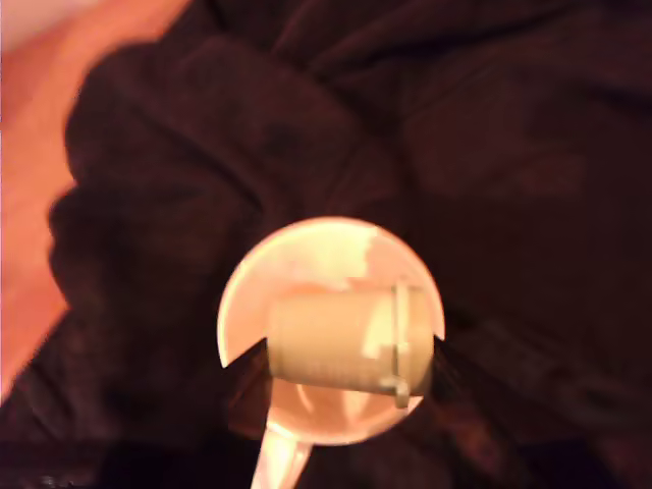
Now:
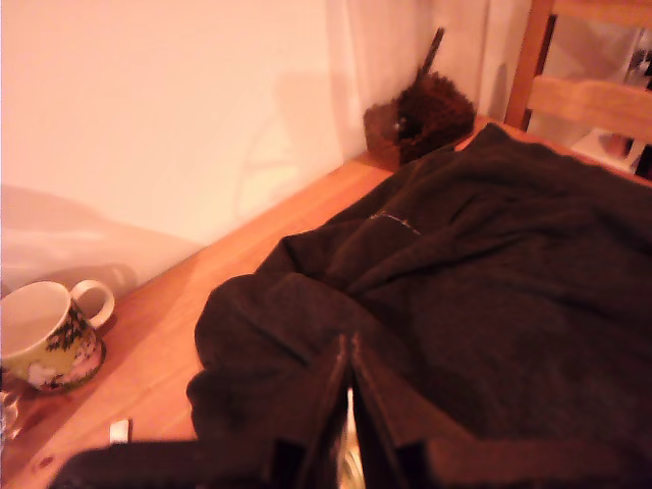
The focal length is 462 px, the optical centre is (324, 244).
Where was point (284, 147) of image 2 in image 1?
out of view
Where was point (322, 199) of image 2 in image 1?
out of view
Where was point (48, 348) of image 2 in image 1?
out of view
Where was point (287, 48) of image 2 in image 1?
out of view
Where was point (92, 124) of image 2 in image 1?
out of view
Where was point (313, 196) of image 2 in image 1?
out of view
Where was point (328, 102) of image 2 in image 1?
out of view
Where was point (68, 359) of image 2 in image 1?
out of view
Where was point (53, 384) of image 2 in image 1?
out of view
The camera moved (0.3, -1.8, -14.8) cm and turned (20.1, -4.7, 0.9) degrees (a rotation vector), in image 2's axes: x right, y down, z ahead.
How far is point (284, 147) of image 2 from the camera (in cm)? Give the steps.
Match in image 1: out of view, so can't triangulate
Depth by eye ≈ 60.0 cm
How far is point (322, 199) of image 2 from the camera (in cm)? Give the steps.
Match in image 1: out of view, so can't triangulate
Depth by eye ≈ 57.2 cm
